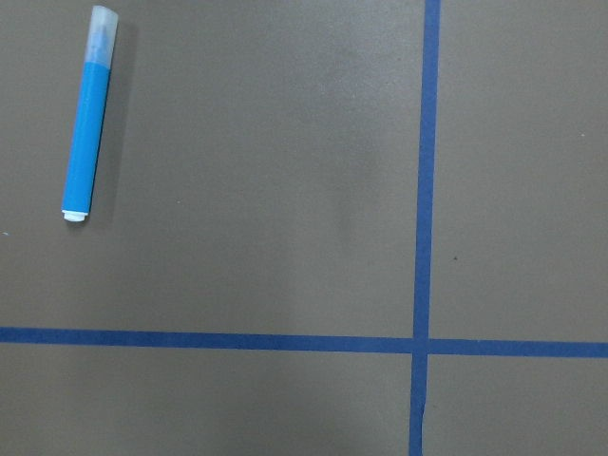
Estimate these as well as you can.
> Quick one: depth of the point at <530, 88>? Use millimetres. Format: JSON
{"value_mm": 285}
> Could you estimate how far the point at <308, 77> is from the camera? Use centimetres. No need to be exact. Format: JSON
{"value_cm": 28}
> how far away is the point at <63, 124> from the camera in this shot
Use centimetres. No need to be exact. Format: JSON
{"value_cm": 28}
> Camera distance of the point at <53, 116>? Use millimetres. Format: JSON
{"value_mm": 281}
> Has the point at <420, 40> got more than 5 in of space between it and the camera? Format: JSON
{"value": true}
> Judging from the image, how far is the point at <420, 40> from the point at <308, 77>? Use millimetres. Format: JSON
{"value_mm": 77}
